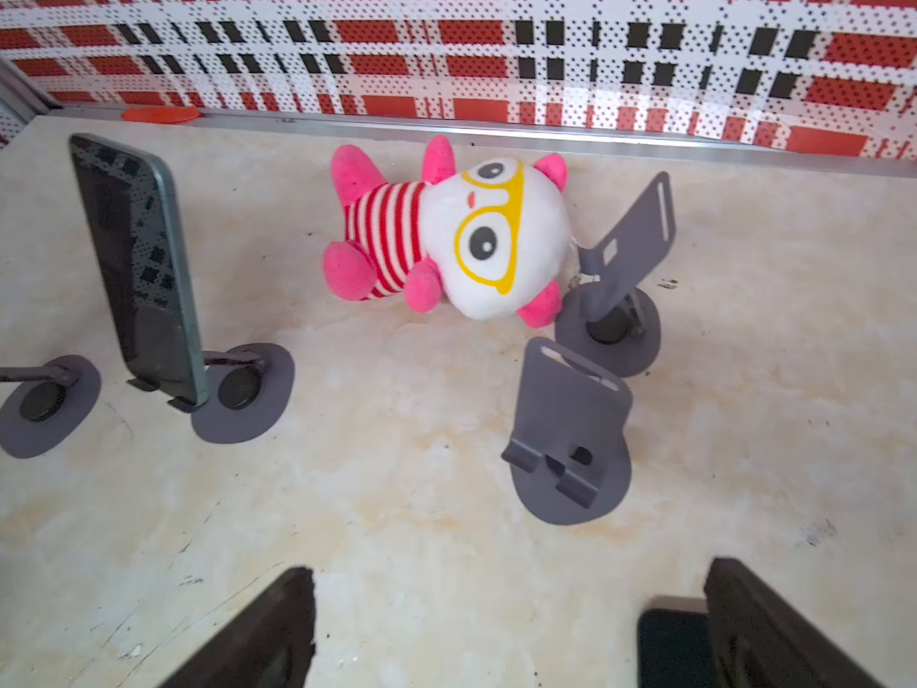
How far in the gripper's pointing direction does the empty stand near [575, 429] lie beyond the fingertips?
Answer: 12.8 cm.
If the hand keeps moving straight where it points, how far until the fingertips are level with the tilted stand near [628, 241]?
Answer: 21.1 cm.
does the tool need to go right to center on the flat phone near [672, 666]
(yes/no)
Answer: Yes.
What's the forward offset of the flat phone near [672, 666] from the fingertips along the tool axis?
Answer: 8.0 cm.
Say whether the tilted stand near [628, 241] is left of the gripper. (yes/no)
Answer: No.
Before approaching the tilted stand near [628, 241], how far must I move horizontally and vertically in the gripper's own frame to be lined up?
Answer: 7.7 cm right; 2.2 cm up.
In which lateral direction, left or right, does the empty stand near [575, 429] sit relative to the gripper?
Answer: Right.
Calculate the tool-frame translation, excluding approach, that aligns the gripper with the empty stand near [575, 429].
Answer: 3.6 cm right; 5.2 cm down.
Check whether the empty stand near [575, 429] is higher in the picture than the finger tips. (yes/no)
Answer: Yes.
